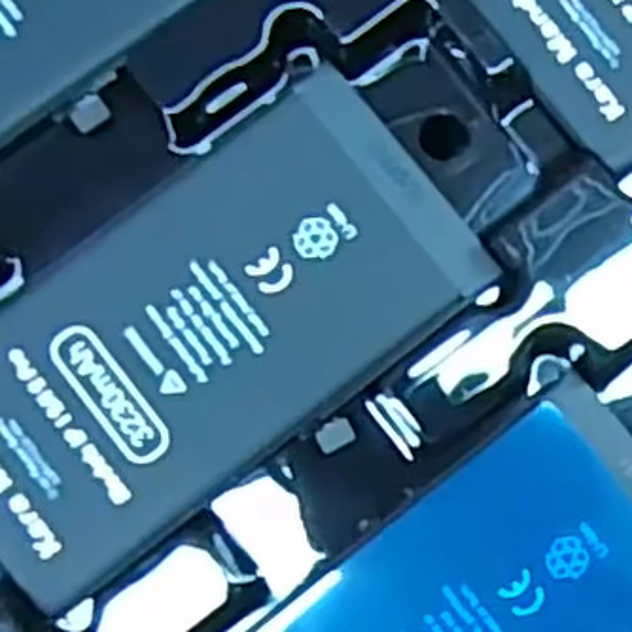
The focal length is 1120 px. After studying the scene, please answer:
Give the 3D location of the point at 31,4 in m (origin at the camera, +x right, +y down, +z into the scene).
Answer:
(-0.044, -0.048, 0.183)

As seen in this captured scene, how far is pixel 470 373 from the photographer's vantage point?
17.1 cm

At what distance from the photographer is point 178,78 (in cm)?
17.5

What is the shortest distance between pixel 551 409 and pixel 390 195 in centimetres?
4.2

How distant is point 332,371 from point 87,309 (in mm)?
38

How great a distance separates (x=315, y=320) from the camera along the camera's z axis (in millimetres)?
172

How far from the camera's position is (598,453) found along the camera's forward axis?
0.167 meters

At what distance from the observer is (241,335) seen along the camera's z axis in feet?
0.564

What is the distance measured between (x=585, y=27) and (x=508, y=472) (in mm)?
72

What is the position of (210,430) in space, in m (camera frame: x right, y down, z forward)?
(-0.016, 0.017, 0.171)

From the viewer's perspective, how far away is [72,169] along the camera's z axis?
0.181m

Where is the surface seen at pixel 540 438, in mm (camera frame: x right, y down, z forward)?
(34, 19, 168)

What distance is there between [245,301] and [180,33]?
4.3 cm

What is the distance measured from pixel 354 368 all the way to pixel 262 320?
16 millimetres

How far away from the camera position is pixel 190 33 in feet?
0.584

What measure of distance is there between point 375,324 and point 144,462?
40mm

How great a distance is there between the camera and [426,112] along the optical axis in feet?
0.598

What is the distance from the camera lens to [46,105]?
0.592 feet
